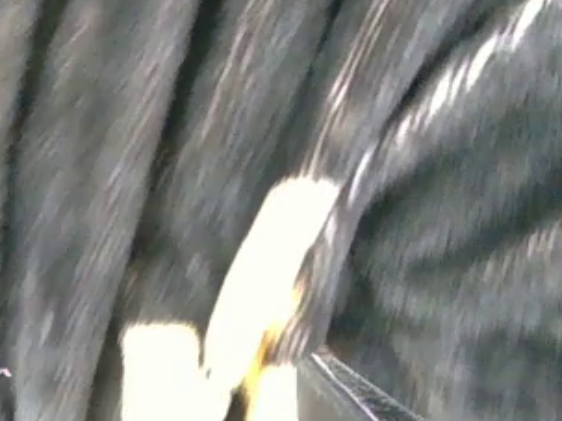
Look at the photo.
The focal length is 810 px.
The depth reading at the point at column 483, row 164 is 15.6 cm.
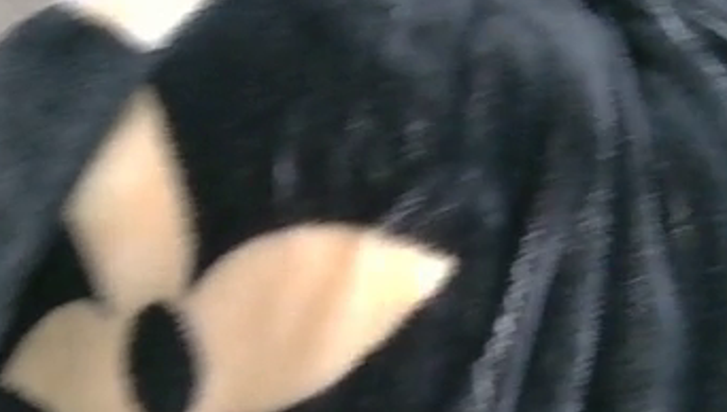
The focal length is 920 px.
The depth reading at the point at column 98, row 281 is 22.4 cm.
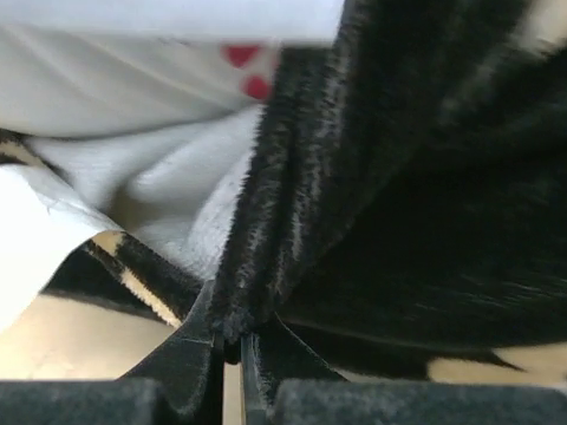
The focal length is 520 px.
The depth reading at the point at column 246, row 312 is 10.5 cm.
